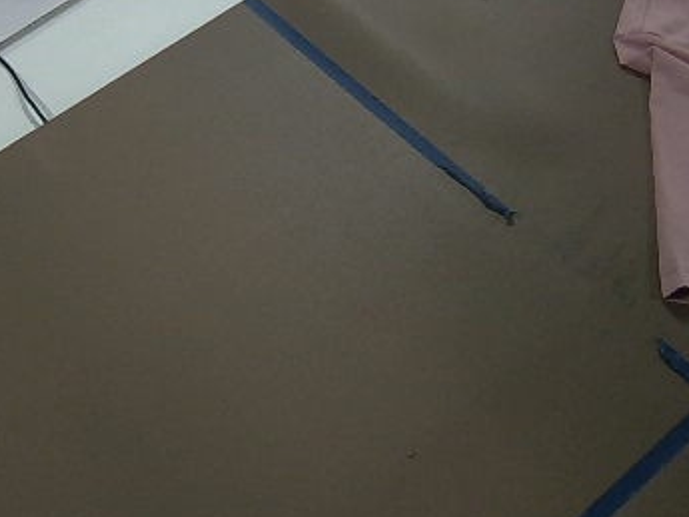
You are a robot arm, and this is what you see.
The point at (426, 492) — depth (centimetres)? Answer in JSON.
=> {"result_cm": 48.7}
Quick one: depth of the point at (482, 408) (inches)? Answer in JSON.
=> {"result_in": 20.1}
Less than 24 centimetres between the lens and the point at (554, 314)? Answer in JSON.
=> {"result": false}
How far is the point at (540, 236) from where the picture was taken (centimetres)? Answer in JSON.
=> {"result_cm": 56.4}
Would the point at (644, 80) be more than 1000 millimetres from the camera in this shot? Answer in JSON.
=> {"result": false}
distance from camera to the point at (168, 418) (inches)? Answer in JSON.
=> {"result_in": 19.9}
